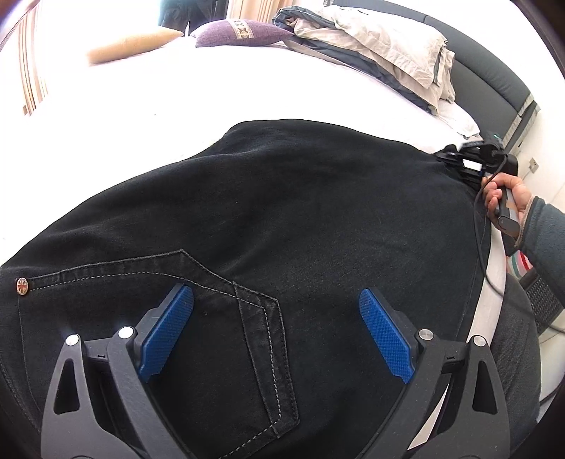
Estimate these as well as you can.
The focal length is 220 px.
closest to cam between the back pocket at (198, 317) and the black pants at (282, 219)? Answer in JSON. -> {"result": "back pocket"}
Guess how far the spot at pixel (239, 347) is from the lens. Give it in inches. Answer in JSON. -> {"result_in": 3.9}
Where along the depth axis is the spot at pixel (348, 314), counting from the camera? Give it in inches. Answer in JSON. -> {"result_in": 4.6}
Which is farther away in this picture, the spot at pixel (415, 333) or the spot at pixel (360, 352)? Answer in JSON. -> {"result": "spot at pixel (360, 352)"}
